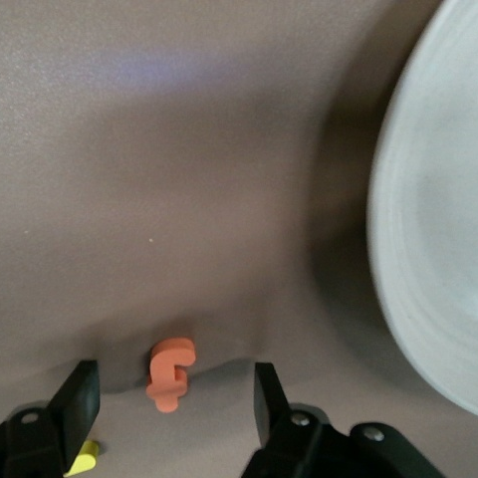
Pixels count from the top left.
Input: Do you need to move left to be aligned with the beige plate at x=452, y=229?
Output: no
